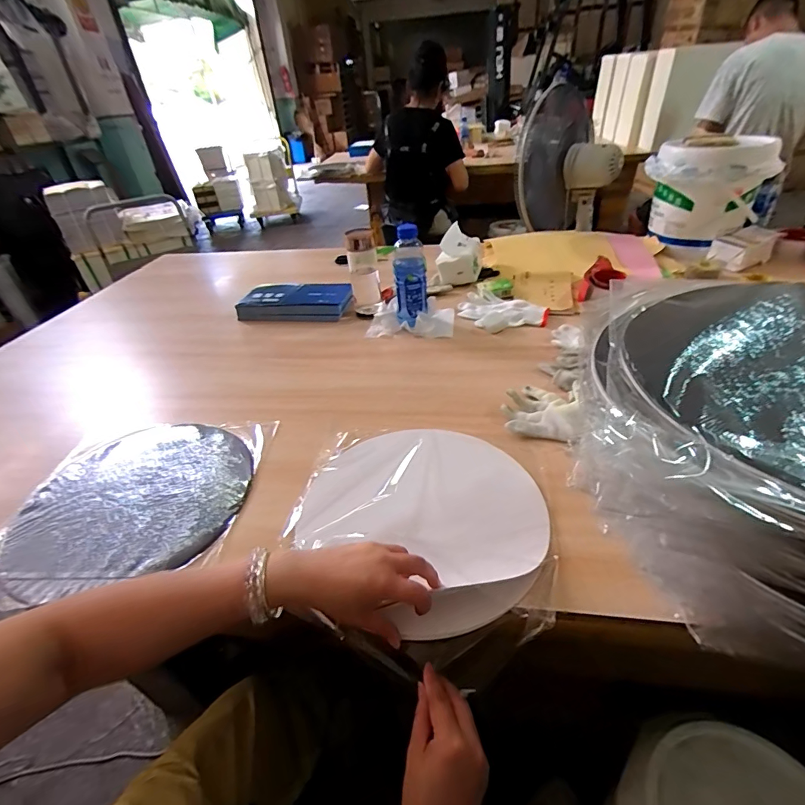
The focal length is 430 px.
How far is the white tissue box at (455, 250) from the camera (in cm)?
110.7
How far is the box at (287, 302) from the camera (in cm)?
104.8
